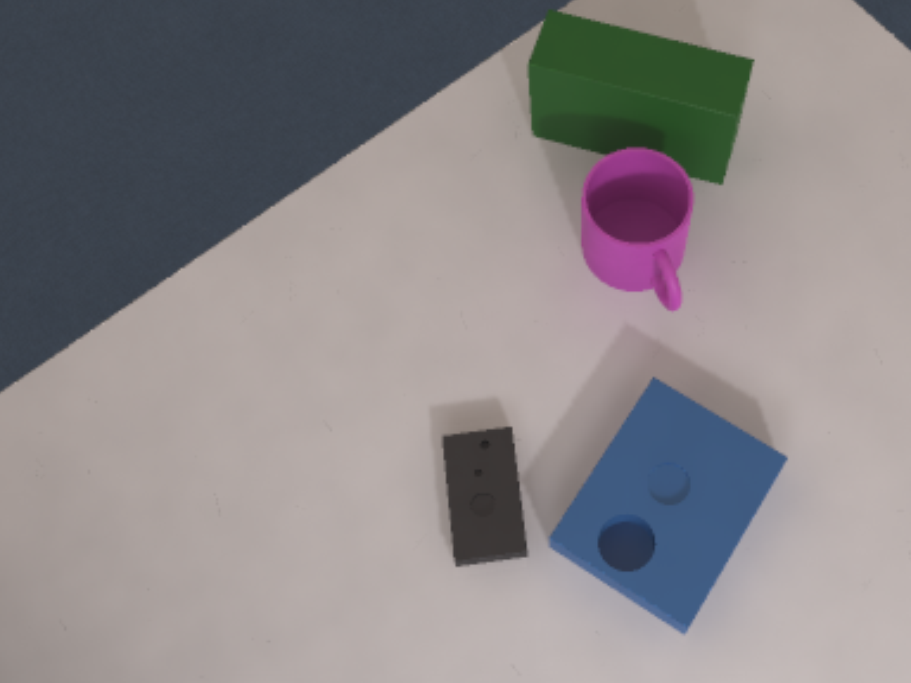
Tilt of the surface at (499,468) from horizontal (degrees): 0
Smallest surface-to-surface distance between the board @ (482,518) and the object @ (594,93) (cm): 24.1
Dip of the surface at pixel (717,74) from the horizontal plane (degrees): 0
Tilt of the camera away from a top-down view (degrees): 22
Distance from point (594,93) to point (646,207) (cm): 10.7
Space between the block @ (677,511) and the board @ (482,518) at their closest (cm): 1.6
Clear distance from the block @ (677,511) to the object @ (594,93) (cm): 18.1
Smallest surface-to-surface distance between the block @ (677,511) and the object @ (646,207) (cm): 5.1
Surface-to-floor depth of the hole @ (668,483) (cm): 0.4
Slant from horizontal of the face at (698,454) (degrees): 0
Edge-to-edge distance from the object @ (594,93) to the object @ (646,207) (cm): 2.9
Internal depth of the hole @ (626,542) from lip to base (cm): 2.4
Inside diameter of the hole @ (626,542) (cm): 3.9
